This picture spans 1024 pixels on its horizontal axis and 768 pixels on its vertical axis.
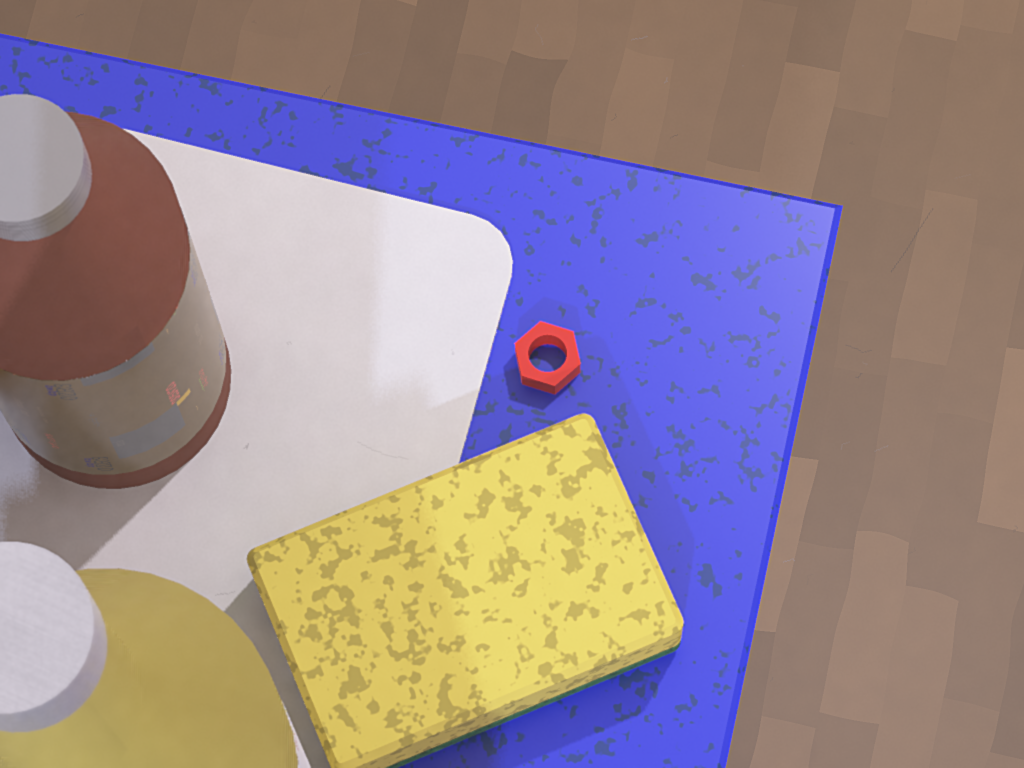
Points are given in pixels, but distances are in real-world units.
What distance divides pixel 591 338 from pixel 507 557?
76mm

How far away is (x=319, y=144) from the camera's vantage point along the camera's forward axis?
918 millimetres

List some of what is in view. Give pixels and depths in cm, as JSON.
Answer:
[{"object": "sponge", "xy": [467, 598], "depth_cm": 85.2}]

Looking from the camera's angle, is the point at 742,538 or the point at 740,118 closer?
the point at 742,538

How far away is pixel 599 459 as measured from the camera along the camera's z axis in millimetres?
862

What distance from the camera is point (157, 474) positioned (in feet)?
2.901

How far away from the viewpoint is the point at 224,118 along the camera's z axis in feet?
3.021

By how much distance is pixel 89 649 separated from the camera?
56.9 centimetres

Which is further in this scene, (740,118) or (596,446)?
(740,118)

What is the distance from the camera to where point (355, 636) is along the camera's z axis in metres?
0.850

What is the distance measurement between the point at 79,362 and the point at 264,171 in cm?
14.7

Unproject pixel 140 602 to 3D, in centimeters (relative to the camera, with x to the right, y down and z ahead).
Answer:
(-7.4, 4.3, 66.3)

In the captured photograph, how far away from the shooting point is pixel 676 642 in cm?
86.2

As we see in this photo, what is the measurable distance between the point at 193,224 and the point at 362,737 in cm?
15.7

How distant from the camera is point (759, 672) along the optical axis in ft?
5.304

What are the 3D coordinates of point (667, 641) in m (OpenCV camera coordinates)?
(0.040, 0.066, 0.856)

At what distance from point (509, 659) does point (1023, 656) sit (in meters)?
0.811

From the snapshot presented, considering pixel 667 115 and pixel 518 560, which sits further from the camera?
pixel 667 115
